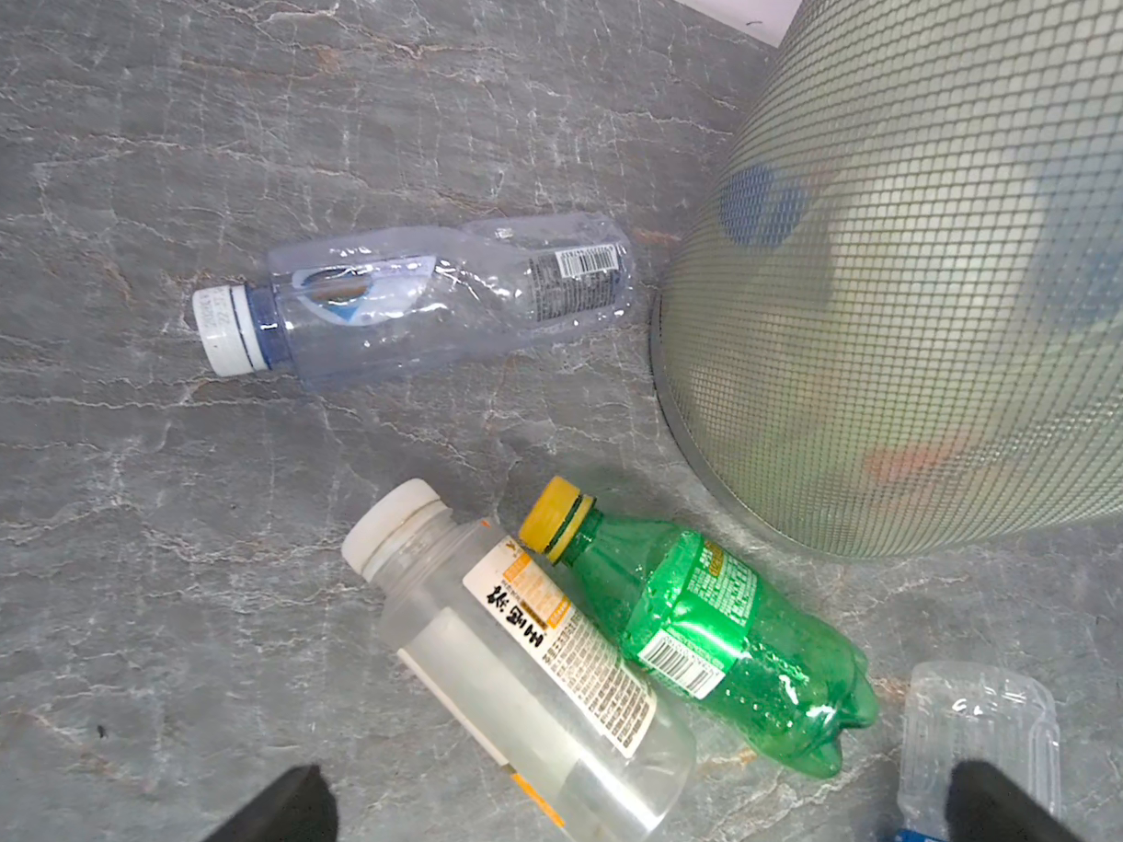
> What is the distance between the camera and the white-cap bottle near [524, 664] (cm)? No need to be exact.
approximately 22 centimeters
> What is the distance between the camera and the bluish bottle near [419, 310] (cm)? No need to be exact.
approximately 25 centimeters
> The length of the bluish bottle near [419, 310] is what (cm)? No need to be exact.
approximately 18 centimeters
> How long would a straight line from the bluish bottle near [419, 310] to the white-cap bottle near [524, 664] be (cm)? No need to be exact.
approximately 14 centimeters
